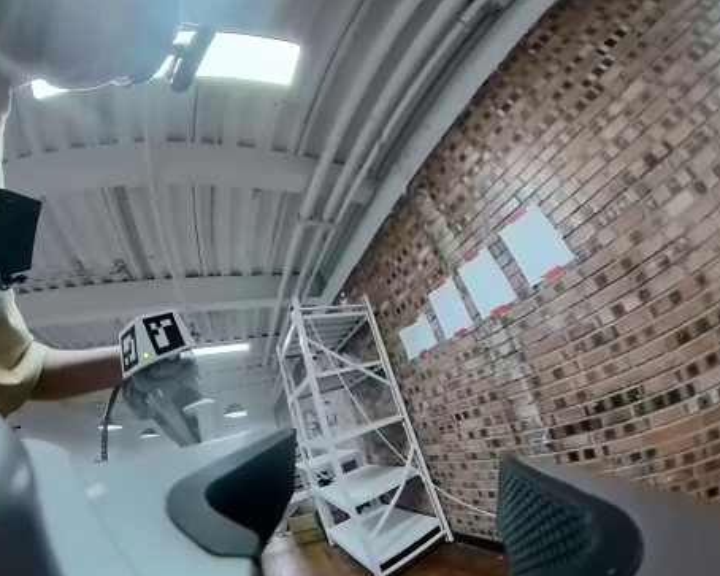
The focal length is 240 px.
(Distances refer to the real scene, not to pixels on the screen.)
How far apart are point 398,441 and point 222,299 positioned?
230.6 centimetres

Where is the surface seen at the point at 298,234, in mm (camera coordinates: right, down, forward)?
(-501, -444, 1966)

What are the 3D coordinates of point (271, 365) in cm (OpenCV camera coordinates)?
(-188.8, 160.0, 481.7)

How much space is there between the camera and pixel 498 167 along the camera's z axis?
0.974 m

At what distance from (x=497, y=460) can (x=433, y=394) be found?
530 mm

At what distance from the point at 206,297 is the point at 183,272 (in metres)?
0.393

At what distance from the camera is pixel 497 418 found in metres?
0.937

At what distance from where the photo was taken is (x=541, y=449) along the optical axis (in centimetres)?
71.9

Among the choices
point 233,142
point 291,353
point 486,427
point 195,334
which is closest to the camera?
point 486,427

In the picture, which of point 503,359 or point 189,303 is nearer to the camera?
point 503,359

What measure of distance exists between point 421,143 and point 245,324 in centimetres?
358.8

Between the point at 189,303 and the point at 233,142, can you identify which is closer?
the point at 233,142

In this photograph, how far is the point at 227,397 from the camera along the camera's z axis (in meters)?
4.473

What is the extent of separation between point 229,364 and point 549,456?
5.305 m

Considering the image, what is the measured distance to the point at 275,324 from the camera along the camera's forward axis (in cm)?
316.0

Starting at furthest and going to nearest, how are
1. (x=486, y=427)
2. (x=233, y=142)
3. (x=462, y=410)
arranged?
(x=233, y=142)
(x=462, y=410)
(x=486, y=427)

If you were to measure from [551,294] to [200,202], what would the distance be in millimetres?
2464

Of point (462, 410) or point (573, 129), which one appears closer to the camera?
point (573, 129)

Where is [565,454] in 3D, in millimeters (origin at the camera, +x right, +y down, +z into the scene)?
(828, 667, 626)

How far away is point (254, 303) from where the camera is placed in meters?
2.747

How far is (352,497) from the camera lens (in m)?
1.192

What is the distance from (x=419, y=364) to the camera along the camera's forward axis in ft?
4.731

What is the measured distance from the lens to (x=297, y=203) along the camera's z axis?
2199 millimetres
